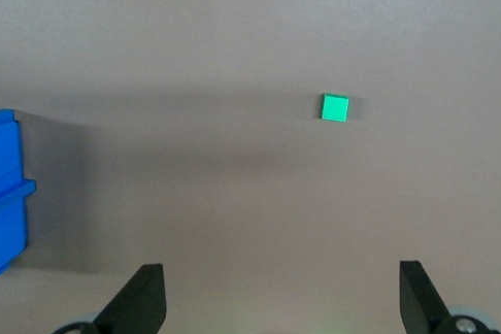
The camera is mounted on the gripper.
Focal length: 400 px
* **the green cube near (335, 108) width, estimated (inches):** 1.6
